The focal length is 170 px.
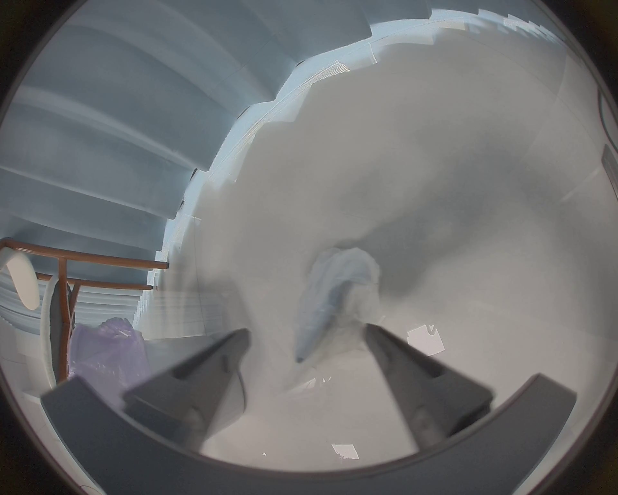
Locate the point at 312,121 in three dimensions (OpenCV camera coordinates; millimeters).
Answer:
(6, -186, 210)

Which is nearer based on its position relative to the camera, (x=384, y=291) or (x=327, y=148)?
(x=384, y=291)

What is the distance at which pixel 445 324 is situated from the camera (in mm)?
97

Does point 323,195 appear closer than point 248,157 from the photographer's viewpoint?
Yes

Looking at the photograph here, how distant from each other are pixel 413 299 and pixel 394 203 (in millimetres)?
82

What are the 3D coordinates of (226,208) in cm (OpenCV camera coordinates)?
(-15.7, -7.6, 29.8)

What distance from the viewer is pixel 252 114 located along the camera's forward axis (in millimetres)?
314

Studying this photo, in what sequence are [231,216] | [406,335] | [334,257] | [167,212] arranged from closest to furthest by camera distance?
[406,335]
[334,257]
[231,216]
[167,212]

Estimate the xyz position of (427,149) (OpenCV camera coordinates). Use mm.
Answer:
(112, -92, 122)

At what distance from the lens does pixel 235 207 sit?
279 mm

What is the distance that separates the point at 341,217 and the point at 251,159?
22.4 centimetres

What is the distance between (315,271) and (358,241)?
2.01 inches

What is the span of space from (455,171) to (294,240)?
0.578ft

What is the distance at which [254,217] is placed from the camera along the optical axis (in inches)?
9.63

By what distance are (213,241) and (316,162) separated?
24.8 cm

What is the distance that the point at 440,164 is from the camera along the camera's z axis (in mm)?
115

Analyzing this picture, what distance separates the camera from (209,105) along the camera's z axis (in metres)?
0.25

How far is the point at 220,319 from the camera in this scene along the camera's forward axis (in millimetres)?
269

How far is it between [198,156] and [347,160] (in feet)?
1.07

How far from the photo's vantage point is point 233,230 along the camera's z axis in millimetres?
271

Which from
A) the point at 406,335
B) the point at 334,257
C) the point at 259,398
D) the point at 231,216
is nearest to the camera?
the point at 406,335

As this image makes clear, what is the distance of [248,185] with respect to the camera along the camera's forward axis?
0.27 meters

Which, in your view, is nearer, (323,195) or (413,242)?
(413,242)
